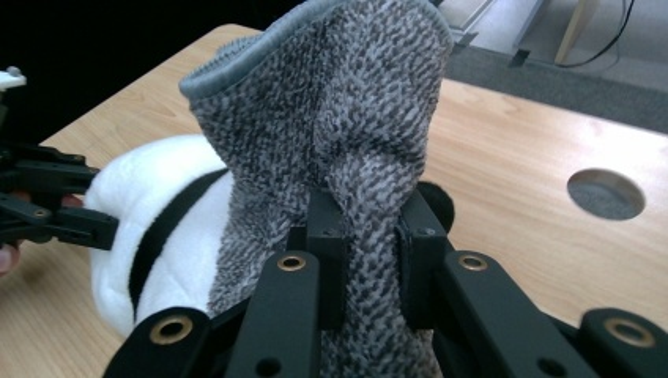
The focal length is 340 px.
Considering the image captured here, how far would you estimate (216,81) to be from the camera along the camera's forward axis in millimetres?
86

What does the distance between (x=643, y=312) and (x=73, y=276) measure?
0.421 m

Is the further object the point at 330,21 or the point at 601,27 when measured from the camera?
the point at 601,27

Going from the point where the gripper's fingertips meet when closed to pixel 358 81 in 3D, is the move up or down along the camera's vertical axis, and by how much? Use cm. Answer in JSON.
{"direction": "up", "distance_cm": 3.5}

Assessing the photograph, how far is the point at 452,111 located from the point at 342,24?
284mm

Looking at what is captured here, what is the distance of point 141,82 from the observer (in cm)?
47.5

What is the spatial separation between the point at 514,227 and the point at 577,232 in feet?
0.138

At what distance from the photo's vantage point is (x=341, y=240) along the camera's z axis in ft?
0.247

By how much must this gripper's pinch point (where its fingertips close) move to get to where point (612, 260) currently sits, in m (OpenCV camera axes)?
(0.180, 0.040, 0.117)

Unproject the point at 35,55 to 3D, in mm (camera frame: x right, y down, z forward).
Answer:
(-469, -212, 537)

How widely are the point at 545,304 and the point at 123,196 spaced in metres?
0.273

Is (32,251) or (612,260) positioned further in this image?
(32,251)

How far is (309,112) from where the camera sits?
9.4cm

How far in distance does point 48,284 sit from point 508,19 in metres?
1.916

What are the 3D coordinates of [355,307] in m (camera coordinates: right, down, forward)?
(0.005, 0.027, 0.077)

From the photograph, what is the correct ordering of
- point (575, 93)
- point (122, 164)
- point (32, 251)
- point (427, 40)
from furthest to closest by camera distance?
point (575, 93), point (32, 251), point (122, 164), point (427, 40)

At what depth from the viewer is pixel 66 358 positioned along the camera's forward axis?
0.810 ft

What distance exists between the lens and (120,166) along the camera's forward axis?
214 mm

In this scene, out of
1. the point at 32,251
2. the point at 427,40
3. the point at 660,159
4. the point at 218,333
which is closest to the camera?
the point at 218,333

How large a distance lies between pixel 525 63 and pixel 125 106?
1484 mm

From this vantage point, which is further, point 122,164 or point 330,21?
point 122,164

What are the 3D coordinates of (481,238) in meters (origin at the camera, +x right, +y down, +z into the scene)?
(0.111, 0.036, 0.254)

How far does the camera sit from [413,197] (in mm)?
93

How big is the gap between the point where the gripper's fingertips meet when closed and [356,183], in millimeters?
30

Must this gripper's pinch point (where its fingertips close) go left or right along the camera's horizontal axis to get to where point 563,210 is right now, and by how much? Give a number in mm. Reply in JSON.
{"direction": "right", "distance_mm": 166}

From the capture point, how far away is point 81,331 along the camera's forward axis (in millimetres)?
258

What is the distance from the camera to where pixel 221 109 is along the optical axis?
8.8 centimetres
